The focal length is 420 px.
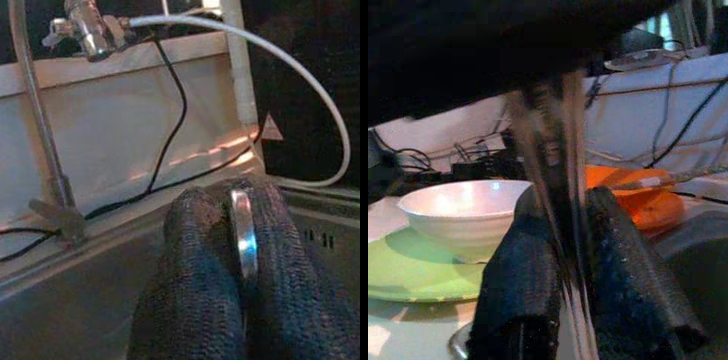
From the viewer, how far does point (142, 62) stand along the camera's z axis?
61.2 cm

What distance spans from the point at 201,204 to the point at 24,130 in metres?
0.497

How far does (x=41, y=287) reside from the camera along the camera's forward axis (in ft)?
1.572

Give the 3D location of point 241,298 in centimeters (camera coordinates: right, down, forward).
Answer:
(1.0, 1.9, 6.7)

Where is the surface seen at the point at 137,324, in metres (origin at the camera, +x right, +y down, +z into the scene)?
(-0.006, 0.022, 0.064)

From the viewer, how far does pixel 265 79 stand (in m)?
0.593

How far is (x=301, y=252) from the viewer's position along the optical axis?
69mm

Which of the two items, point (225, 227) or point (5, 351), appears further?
point (5, 351)

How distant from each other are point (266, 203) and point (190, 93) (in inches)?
25.36

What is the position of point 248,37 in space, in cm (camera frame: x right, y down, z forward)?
(6.8, -14.0, 40.8)

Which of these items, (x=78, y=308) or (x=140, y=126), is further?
(x=140, y=126)

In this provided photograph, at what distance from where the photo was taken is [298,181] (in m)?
0.601

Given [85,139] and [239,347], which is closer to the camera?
[239,347]

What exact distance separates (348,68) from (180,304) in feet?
1.623

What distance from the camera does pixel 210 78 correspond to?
73.0 cm

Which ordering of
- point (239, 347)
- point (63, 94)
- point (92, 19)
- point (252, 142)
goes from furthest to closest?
point (252, 142), point (63, 94), point (92, 19), point (239, 347)

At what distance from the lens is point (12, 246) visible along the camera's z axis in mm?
531

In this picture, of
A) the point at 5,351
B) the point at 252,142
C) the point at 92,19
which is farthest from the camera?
the point at 252,142

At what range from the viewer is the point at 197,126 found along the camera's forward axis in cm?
72.1

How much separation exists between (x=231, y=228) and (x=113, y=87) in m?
0.564

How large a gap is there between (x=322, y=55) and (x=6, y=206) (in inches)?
17.35

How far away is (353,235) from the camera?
474 mm

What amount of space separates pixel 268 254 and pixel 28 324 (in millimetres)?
466
